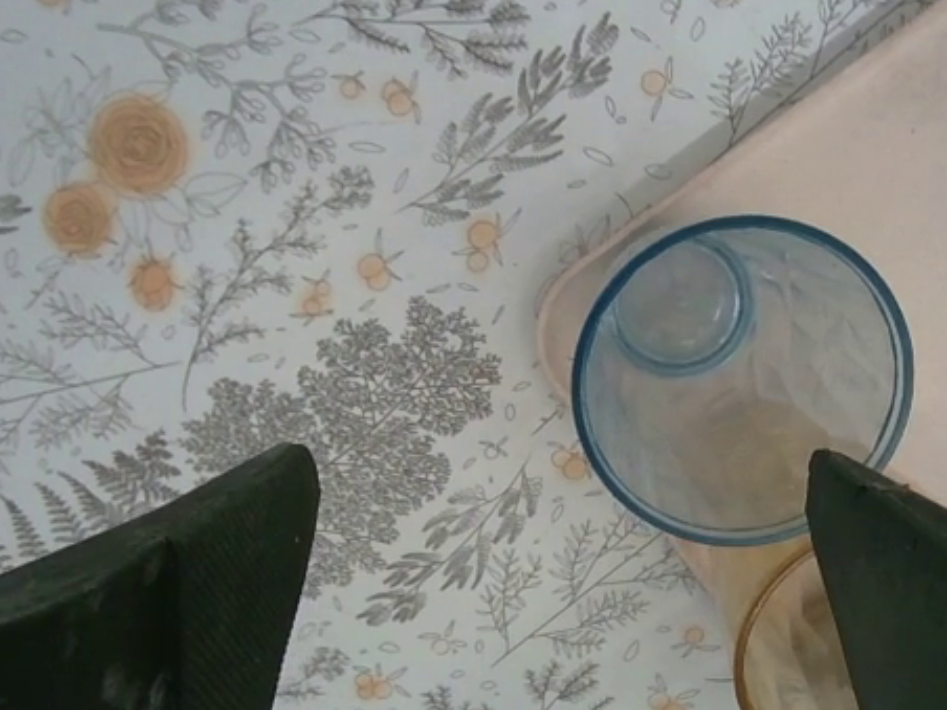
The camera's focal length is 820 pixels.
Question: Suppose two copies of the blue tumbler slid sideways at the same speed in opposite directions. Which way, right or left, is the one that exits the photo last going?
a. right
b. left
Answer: b

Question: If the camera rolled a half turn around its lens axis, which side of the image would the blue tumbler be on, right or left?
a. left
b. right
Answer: a

